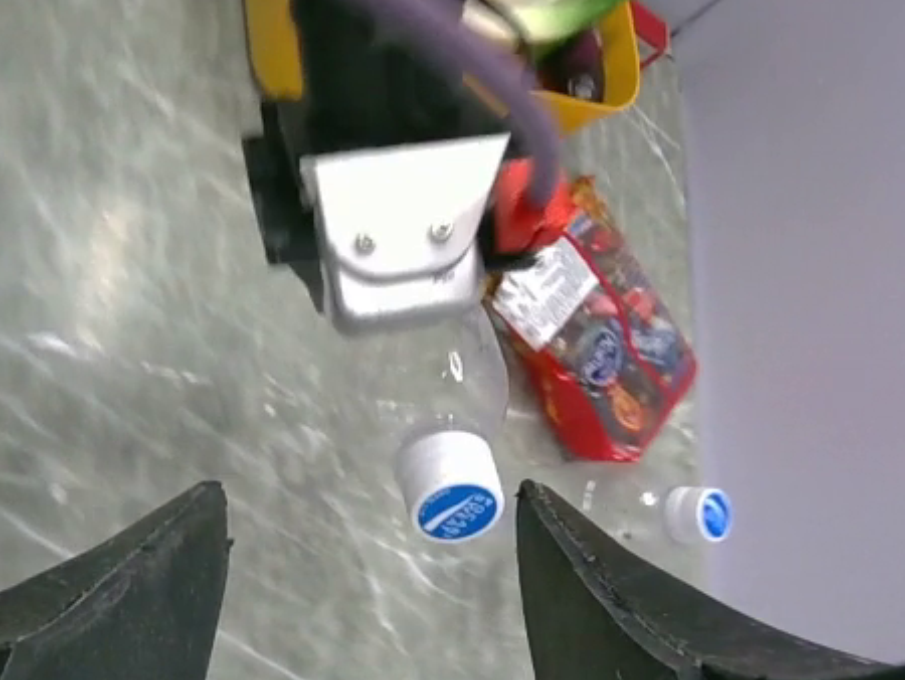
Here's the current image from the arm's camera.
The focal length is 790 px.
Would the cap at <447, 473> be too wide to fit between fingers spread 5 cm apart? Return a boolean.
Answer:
false
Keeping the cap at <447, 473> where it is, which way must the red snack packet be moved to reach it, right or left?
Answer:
left
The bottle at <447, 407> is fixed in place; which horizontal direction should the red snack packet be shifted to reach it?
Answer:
left
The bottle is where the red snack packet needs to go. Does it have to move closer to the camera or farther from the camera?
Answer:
closer
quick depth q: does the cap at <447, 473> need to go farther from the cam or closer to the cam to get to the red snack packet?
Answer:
farther
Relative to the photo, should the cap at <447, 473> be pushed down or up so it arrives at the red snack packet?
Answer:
up
